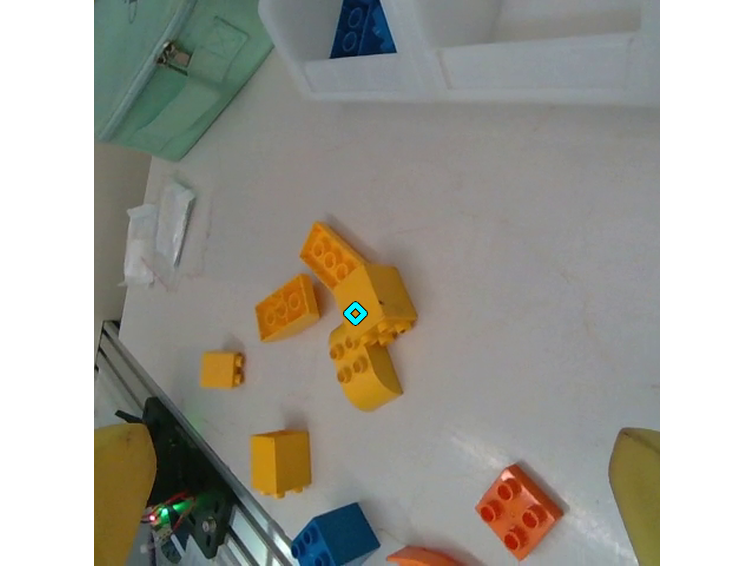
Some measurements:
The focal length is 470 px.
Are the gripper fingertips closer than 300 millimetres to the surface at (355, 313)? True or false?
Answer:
True
